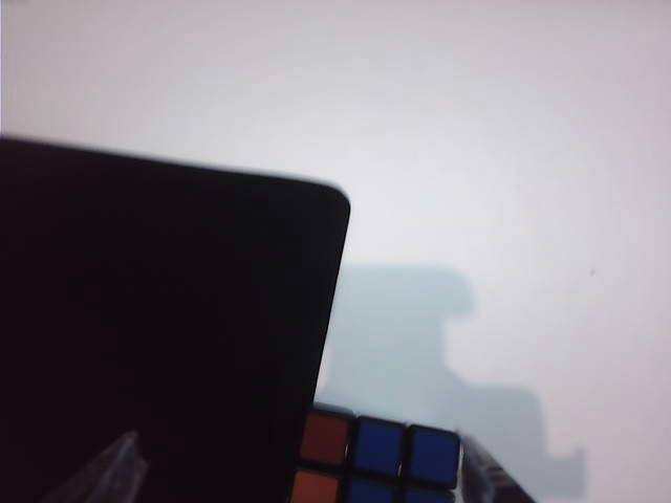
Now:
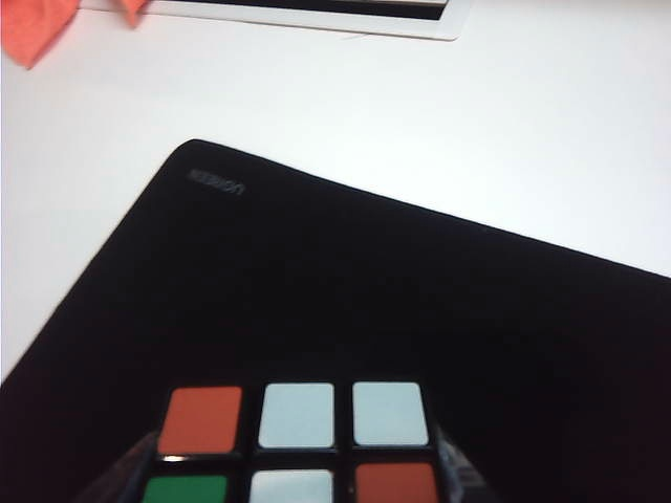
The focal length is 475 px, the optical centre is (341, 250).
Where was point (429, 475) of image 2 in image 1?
on the gripper
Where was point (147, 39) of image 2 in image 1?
out of view
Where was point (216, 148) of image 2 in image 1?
out of view
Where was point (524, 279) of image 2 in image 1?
[70, 179]
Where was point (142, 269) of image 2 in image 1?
out of view
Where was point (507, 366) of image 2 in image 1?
[55, 239]
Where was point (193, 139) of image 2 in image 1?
out of view
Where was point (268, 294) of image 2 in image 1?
out of view
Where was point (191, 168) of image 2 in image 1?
out of view
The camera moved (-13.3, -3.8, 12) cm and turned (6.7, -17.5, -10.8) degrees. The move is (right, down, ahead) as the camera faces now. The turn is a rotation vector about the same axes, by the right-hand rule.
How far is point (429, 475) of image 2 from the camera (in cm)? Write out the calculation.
Match in image 1: it moves with the camera, so can't triangulate
Depth by eye ~ 9.6 cm
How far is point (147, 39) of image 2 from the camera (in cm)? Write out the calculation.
Match in image 1: out of view, so can't triangulate
Depth by eye ~ 34.1 cm
